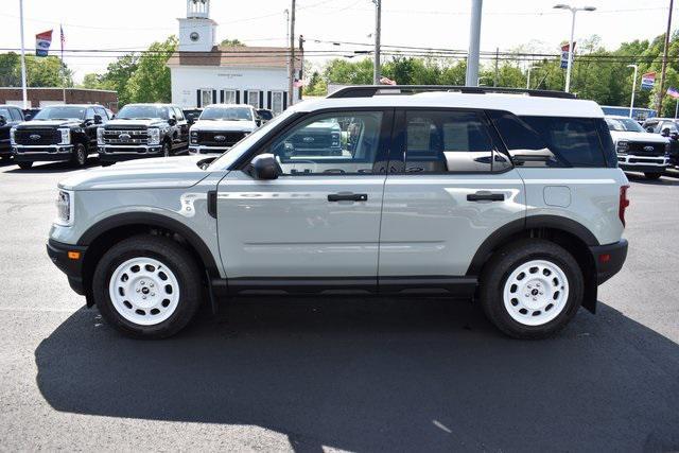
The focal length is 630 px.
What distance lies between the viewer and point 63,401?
389cm

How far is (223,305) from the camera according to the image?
19.6 ft

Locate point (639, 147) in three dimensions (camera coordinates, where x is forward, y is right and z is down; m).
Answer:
(19.45, 9.27, -2.43)

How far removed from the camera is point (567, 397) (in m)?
4.06

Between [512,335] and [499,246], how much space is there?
0.74m

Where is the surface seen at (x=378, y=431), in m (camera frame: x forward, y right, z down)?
(3.57, 0.22, 1.16)

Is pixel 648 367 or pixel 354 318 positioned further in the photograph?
pixel 354 318

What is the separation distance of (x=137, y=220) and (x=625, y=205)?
152 inches

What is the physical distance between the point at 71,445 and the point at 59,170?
16833 millimetres

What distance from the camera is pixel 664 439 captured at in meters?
3.53

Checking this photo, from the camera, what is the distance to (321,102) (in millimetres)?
4953

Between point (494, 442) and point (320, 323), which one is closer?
point (494, 442)

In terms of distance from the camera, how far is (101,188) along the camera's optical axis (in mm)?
4820

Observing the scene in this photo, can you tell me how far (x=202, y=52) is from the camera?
57.9 m

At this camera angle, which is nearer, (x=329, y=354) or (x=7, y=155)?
(x=329, y=354)

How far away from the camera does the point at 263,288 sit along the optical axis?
4.84m

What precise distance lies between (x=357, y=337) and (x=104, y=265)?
2062 millimetres

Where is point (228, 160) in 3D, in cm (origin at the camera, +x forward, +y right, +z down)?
(492, -87, -51)

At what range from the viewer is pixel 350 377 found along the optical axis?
14.2 ft

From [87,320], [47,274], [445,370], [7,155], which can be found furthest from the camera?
[7,155]

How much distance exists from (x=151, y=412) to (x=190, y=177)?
1.82 meters

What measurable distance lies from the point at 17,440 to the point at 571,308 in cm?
403

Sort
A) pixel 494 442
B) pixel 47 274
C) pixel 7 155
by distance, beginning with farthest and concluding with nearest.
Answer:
pixel 7 155 → pixel 47 274 → pixel 494 442
